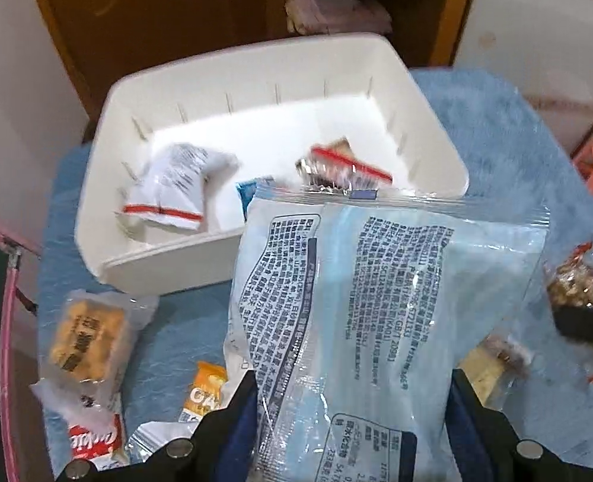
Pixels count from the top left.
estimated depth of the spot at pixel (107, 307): 0.28m
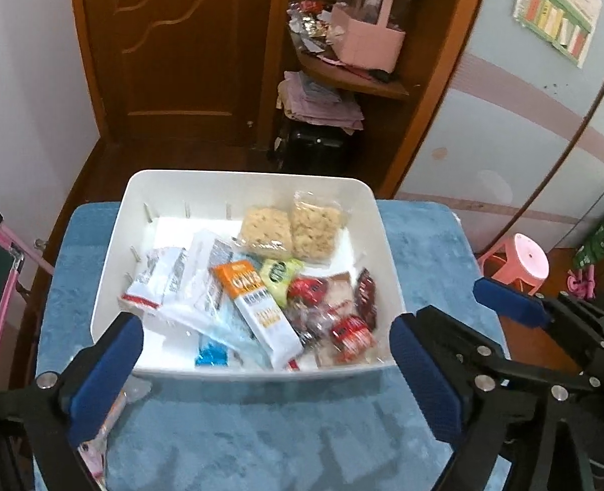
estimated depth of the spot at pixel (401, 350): 0.11m
